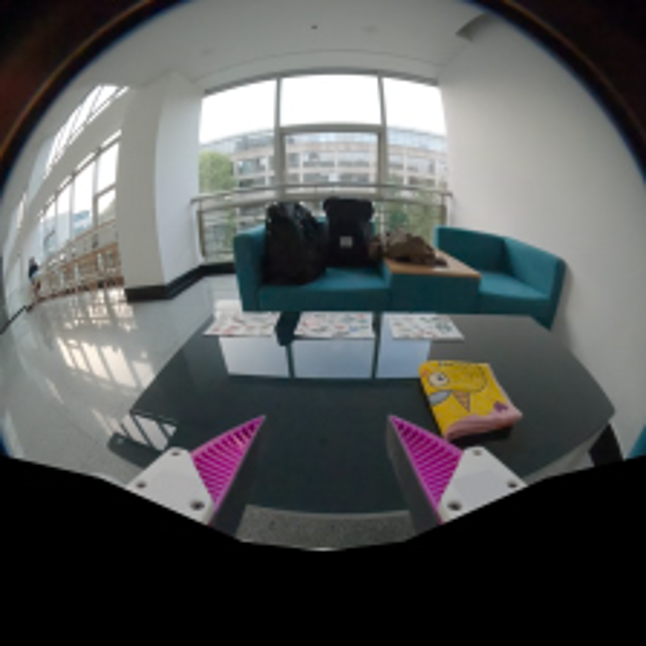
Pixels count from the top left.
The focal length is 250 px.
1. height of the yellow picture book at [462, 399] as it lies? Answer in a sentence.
It stands 3.7 centimeters high.
